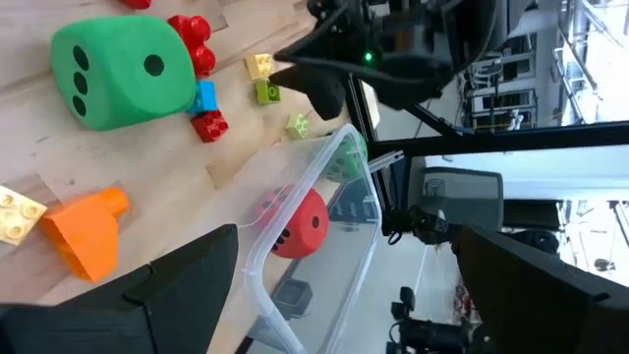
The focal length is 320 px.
Q1. Moving sideways, through which edge could the blue block at column 203, row 104 leave the frame after the shorter trip: right or left?
A1. left

Q2. If you ran np.flipud on the photo, which side would the red block at column 210, row 126 appear on, left or right?
A2. left

Q3. If pixel rows were numbered from the bottom of the photo upward, which of the green die at column 121, row 60 or the red block at column 210, row 126 would sit on a lower-numbered row?
A3. the red block

Q4. With one ping from a sonar on the camera, would it pick up the echo off the green die at column 121, row 60 before the one off the blue block at column 203, row 104?
A4. yes

Q5. If a sensor reports each object's distance from the lens in meters, which reading would be lower, the green die at column 121, row 60 or the blue block at column 203, row 104?
A5. the green die

Q6. What sign is the green die at column 121, row 60's horizontal offset from centre if rightward counts as positive, positive or negative?
A6. negative

